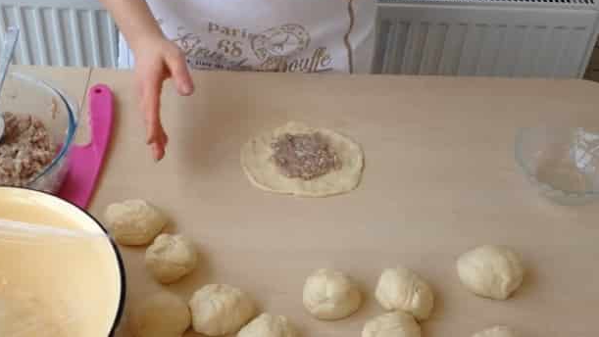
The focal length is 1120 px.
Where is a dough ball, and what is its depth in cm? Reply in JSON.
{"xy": [491, 271], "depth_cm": 109.8}
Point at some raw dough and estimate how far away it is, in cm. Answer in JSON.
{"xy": [296, 186], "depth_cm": 122.1}
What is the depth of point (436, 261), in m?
1.15
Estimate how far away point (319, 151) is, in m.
1.26
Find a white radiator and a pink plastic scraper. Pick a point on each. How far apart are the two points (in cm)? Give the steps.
White radiator: pixel (12, 0), depth ≈ 177.3 cm
Pink plastic scraper: pixel (91, 151), depth ≈ 124.4 cm
Gap across the image ≈ 29.8 cm
Depth gap = 177.3 - 124.4 = 52.9 cm
Total distance = √(gap across the image² + depth gap²) = √(29.8² + 52.9²) = 60.7 cm
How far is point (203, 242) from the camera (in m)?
1.16
